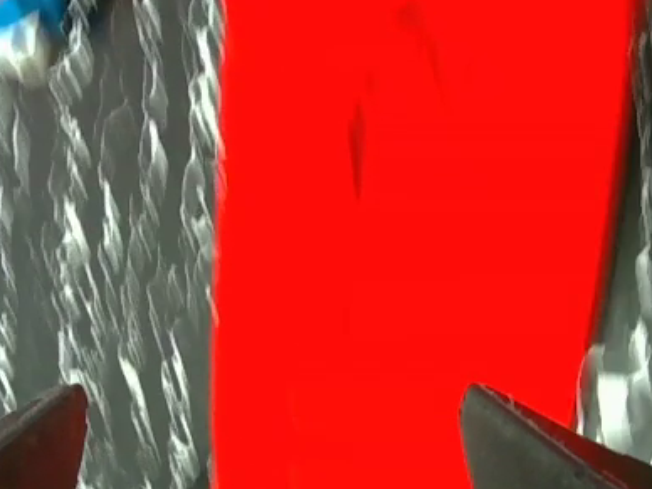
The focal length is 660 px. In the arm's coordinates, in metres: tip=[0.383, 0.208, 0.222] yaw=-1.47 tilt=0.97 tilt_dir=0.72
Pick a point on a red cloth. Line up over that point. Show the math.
Red cloth: pixel (424, 115)
Spot straight below the gripper: (565, 308)
Offset right in the image ≈ -0.073 m
Offset up in the image ≈ 0.095 m
Image right, in the arm's axes = (cos(yaw), sin(yaw)) = (cos(-1.47), sin(-1.47)) = (0.101, -0.995)
Image up, in the arm's axes = (-sin(yaw), cos(yaw)) = (0.995, 0.101)
Move = offset right * image right + offset up * image up = -0.073 * (0.101, -0.995) + 0.095 * (0.995, 0.101) = (0.087, 0.082) m
New position = tip + move = (0.383, 0.208) + (0.087, 0.082) = (0.470, 0.290) m
Distance to move = sqrt(0.087^2 + 0.082^2) = 0.120 m
Lined up before the move (within 0.02 m)? 0.120 >= 0.02, so no
